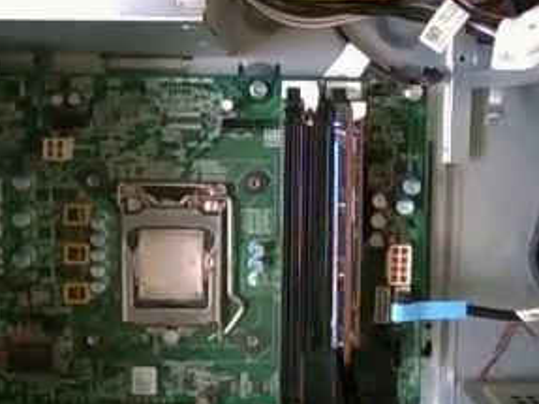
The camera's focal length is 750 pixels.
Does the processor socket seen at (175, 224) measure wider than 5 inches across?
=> No.
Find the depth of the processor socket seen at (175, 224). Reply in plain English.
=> The depth of the processor socket seen at (175, 224) is 343 millimeters.
